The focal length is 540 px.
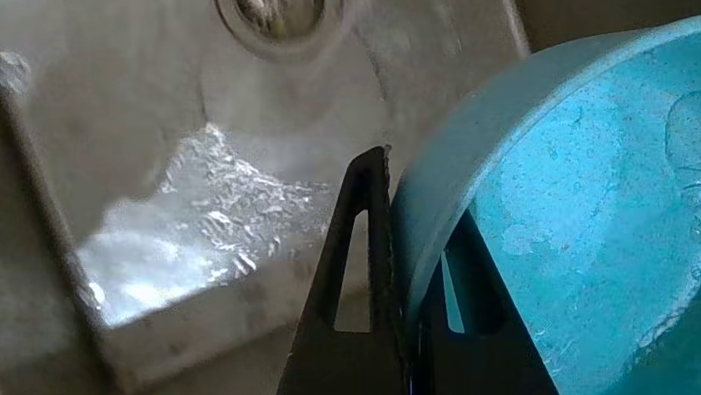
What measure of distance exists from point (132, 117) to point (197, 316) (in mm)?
161

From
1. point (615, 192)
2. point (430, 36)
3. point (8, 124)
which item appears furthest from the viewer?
point (430, 36)

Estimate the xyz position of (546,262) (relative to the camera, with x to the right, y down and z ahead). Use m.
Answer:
(0.057, 0.019, 0.159)

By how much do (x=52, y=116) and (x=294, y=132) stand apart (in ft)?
0.602

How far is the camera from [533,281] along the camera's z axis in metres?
0.159

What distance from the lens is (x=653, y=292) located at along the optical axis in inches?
6.46

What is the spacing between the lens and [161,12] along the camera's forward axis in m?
0.426

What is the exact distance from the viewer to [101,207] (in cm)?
39.6

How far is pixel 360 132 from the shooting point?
48.6 cm

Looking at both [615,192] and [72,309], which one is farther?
[72,309]

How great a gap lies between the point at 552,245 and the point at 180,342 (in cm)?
33.0

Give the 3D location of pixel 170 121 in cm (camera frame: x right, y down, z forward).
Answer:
(-14.1, -6.0, 42.1)

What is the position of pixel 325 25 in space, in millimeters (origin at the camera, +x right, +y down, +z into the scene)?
(-22, -152, 479)

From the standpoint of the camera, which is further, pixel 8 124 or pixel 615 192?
pixel 8 124

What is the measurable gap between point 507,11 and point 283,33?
23.0 centimetres

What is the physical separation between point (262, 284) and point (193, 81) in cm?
17.2

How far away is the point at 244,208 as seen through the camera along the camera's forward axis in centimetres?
44.0

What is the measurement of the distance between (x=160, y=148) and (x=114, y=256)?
0.088 meters

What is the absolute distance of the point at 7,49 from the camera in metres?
0.378

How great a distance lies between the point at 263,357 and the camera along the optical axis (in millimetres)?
404

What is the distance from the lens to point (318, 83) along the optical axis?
472mm

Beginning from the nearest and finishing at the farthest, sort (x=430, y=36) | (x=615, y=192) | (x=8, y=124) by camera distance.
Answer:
(x=615, y=192)
(x=8, y=124)
(x=430, y=36)
